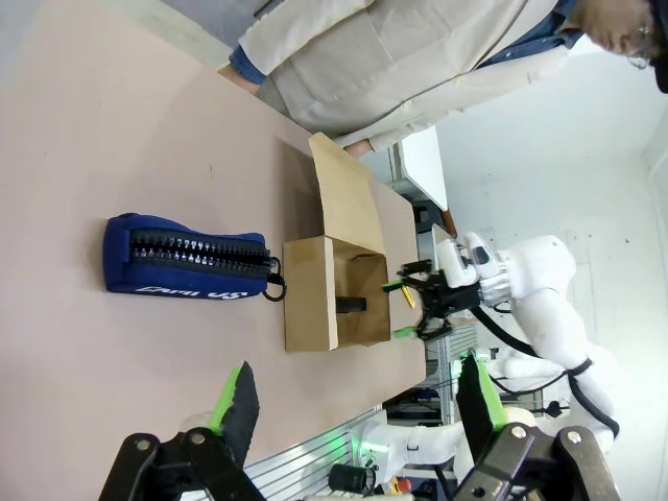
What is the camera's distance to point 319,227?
2.460 feet

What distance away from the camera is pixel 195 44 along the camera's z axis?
1.365 metres

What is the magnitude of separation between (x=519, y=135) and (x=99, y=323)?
9.665 feet

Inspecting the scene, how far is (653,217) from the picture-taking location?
8.046 ft

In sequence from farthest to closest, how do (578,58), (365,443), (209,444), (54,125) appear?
1. (578,58)
2. (365,443)
3. (54,125)
4. (209,444)

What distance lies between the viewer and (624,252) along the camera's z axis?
2.598m

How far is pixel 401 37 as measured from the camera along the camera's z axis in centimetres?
57.7

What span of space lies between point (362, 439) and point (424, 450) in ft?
0.603

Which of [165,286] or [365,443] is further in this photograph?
[365,443]

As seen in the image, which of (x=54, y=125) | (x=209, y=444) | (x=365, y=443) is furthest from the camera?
(x=365, y=443)

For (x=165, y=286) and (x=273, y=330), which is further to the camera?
(x=273, y=330)

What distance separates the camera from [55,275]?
30.5 cm

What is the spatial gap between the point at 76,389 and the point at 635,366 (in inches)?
143.82

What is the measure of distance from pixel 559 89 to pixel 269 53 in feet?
7.353

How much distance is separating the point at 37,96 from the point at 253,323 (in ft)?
1.399

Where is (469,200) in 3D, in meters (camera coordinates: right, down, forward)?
(1.252, -0.518, 3.360)

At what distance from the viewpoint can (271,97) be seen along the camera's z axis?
0.765 metres

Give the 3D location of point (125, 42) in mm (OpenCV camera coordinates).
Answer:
(-280, -286, 392)

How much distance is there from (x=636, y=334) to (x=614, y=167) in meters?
1.480

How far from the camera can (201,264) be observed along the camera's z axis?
369mm

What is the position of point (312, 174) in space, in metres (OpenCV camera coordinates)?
(-0.046, -0.165, 0.752)

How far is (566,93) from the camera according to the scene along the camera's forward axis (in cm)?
201.3

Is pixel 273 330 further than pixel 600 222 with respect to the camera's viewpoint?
No
